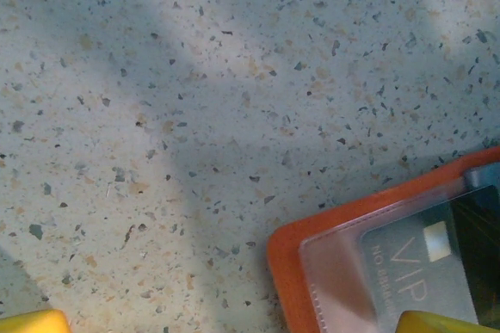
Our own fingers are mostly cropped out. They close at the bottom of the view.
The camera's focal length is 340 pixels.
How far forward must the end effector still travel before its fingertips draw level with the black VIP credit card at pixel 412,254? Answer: 1.7 centimetres.
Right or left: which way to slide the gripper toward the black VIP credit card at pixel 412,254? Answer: Right.
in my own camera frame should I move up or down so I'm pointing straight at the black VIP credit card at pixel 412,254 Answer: Up.
